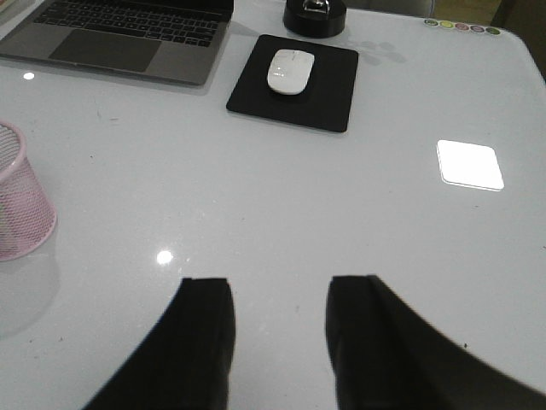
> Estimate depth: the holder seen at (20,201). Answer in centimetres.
Roughly 36.4 cm
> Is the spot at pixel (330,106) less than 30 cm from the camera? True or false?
False
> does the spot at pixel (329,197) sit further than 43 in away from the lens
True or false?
False
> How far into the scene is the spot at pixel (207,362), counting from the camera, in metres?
Roughly 0.080 m
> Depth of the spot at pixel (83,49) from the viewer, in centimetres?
Roughly 60.8 cm
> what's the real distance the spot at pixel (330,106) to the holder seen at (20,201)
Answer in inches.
Roughly 15.3 in
